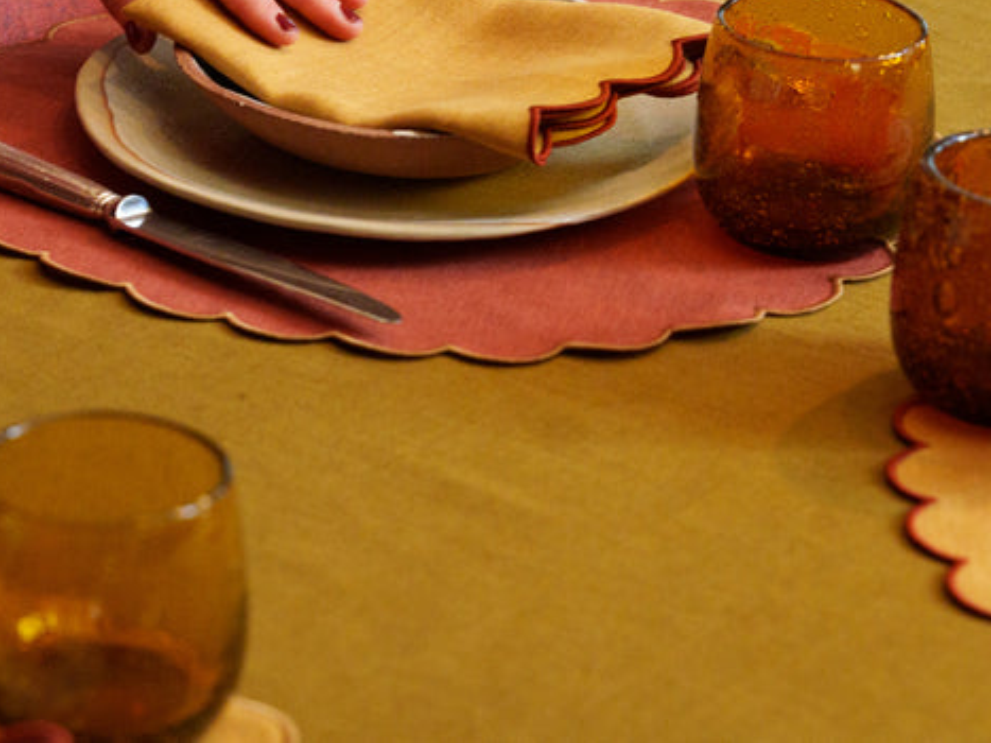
Say how far the silver knife at x=128, y=215 is from the pink scalloped placemat at x=419, y=281. Use centimetres. Round it. Answer in a sentence. -> distance from the silver knife at x=128, y=215 to the pink scalloped placemat at x=419, y=281 is roughly 11 cm
Would you say the silver knife at x=128, y=215 sits under 300 cm away from the camera? -> Yep.
which is deeper the yellow linen napkin at x=444, y=54 or the surface at x=652, y=493
Answer in a sentence. -> Between the yellow linen napkin at x=444, y=54 and the surface at x=652, y=493, the one lying at greater depth is the yellow linen napkin at x=444, y=54.
Tell me the distance from the viewpoint to the ceramic bowl at x=363, y=139. Use centimetres. Round it. Answer in a sentence. -> Seen from the camera, the ceramic bowl at x=363, y=139 lies at a depth of 139 cm.
Depth of the white dinner plate at x=366, y=204 from the viewer? Use centimetres. Round it. Answer in a sentence. -> The white dinner plate at x=366, y=204 lies at roughly 139 cm from the camera.
Please tell me the depth of the pink scalloped placemat at x=419, y=281 as seen from the camera. Use centimetres. Round it. Answer in a sentence. -> Looking through the camera, the pink scalloped placemat at x=419, y=281 is about 136 cm away.
How far does the ceramic bowl at x=363, y=139 sit from the yellow linen napkin at x=444, y=54? Use centimetres. Round it. Answer in a sentence. -> Measured in 3D, the distance from the yellow linen napkin at x=444, y=54 to the ceramic bowl at x=363, y=139 is 9 cm.
